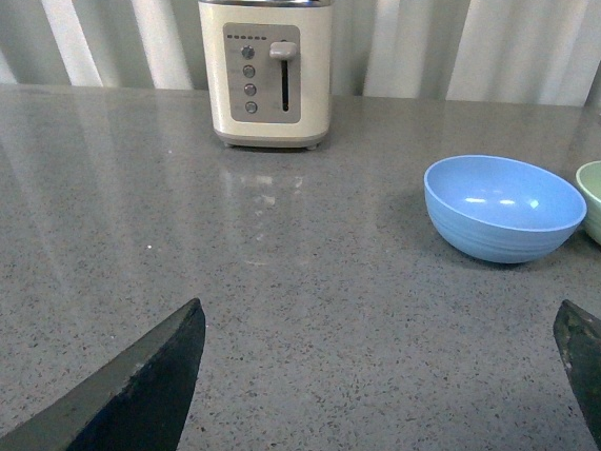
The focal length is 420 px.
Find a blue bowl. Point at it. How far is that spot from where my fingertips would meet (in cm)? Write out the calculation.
Where the fingertips would meet: at (373, 315), depth ≈ 10.2 cm
Blue bowl: at (503, 210), depth ≈ 40.8 cm
Forward = object depth - fingertip depth = 40.8 - 10.2 = 30.6 cm
Right of the fingertips ≈ 15.4 cm
Down from the fingertips ≈ -3.7 cm
Total distance = sqrt(forward^2 + right^2 + down^2) = sqrt(30.6^2 + 15.4^2 + (-3.7)^2) = 34.5 cm
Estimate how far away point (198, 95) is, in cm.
75.3
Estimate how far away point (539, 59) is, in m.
0.75
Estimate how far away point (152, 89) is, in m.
0.78
